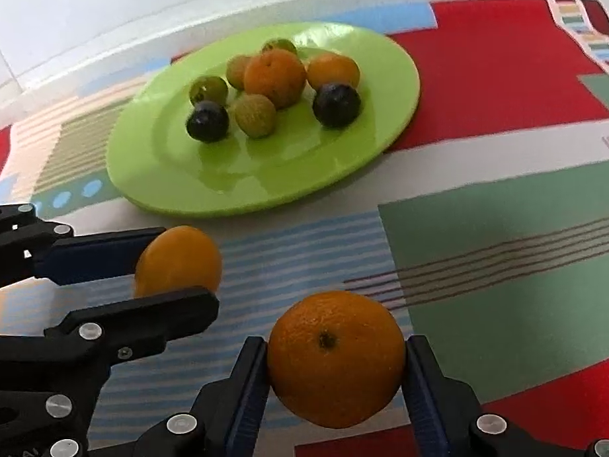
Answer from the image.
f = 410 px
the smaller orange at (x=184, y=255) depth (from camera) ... 13.7 cm
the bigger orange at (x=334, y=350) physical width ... 3.8 cm
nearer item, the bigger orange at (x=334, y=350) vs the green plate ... the bigger orange
